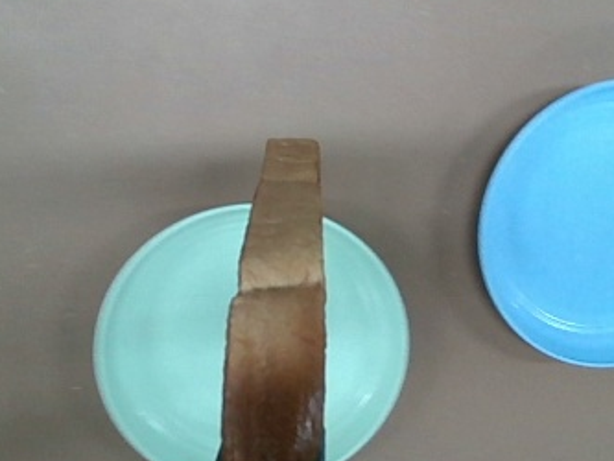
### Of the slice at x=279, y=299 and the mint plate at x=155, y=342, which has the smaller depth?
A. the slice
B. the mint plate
A

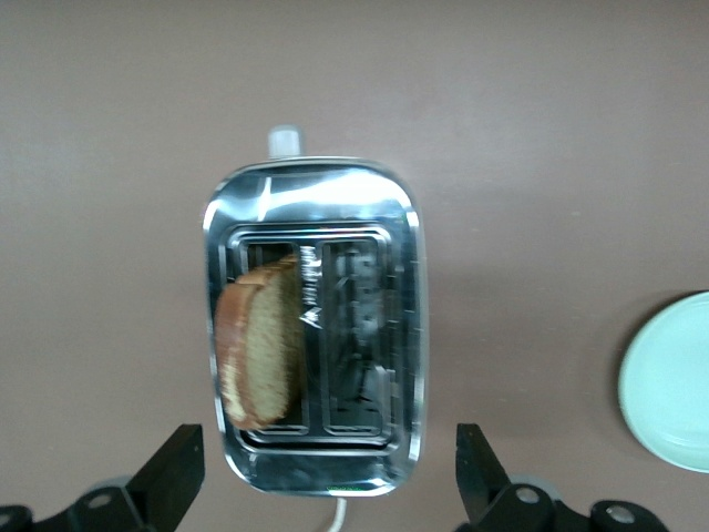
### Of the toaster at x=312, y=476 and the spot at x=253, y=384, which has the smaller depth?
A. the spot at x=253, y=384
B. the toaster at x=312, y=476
A

